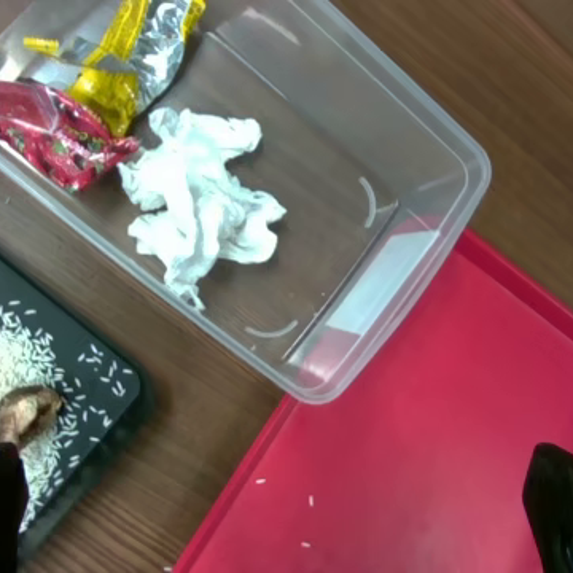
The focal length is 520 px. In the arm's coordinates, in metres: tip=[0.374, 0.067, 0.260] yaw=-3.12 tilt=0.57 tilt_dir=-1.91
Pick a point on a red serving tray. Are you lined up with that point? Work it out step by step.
Red serving tray: at (495, 379)
Where the gripper would land: (193, 361)
Gap right in the image ≈ 0.239 m
Gap up in the image ≈ -0.015 m
Image right, in the arm's axes = (cos(yaw), sin(yaw)) = (cos(-3.12), sin(-3.12)) = (-1.000, -0.022)
Image up, in the arm's axes = (-sin(yaw), cos(yaw)) = (0.022, -1.000)
Move = gap right * image right + gap up * image up = 0.239 * (-1.000, -0.022) + (-0.015) * (0.022, -1.000) = (-0.239, 0.010) m
Target = tip + move = (0.374, 0.067) + (-0.239, 0.010) = (0.135, 0.077) m
Length of the move = sqrt((-0.239)^2 + 0.010^2) = 0.239 m
Lined up (within 0.02 m)? 0.239 >= 0.02, so no
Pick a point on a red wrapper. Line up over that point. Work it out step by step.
Red wrapper: at (50, 128)
Where the gripper would land: (193, 361)
Gap right in the image ≈ -0.095 m
Gap up in the image ≈ 0.151 m
Image right, in the arm's axes = (cos(yaw), sin(yaw)) = (cos(-3.12), sin(-3.12)) = (-1.000, -0.022)
Image up, in the arm's axes = (-sin(yaw), cos(yaw)) = (0.022, -1.000)
Move = gap right * image right + gap up * image up = -0.095 * (-1.000, -0.022) + 0.151 * (0.022, -1.000) = (0.098, -0.149) m
Target = tip + move = (0.374, 0.067) + (0.098, -0.149) = (0.472, -0.082) m
Length of the move = sqrt(0.098^2 + (-0.149)^2) = 0.178 m
Lined up before the move (within 0.02 m)? 0.178 >= 0.02, so no
